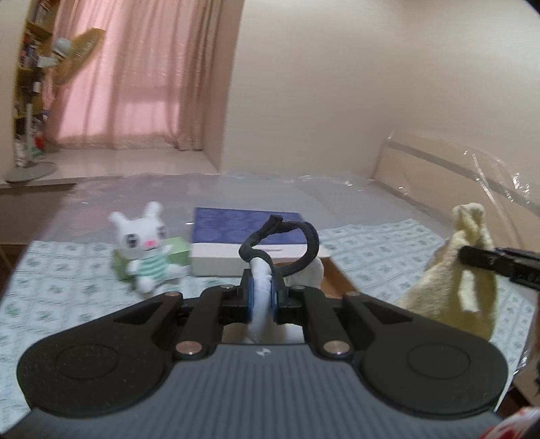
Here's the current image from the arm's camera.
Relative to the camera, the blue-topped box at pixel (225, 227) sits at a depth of 0.70 m.
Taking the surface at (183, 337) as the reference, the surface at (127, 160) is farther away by 1.39 m.
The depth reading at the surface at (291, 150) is 1.51 m.
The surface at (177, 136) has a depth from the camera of 1.86 m.
